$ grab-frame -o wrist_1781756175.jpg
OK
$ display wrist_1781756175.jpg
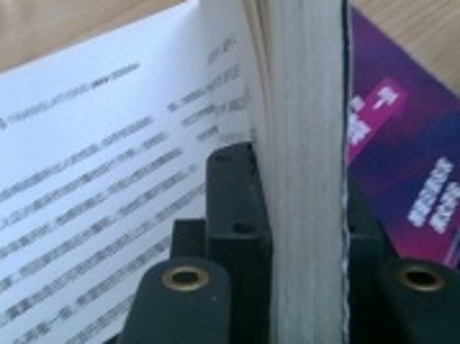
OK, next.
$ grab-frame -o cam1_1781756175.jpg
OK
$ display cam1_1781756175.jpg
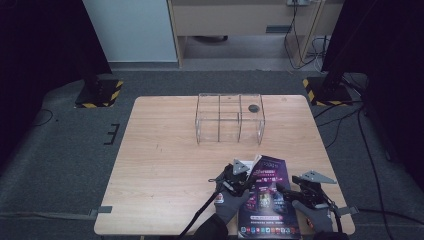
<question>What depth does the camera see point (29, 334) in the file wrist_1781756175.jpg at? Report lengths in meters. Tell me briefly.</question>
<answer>About 0.127 m from the camera.</answer>
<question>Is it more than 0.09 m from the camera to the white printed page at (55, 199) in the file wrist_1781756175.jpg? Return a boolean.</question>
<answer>True</answer>
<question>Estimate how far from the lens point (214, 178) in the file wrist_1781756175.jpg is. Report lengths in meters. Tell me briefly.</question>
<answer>0.097 m from the camera.</answer>
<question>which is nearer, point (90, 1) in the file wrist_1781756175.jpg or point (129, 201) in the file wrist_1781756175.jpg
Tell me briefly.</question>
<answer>Pretty sure it's point (129, 201) in the file wrist_1781756175.jpg.</answer>
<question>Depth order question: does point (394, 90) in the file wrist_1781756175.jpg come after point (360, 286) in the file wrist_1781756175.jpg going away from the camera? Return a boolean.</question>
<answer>True</answer>
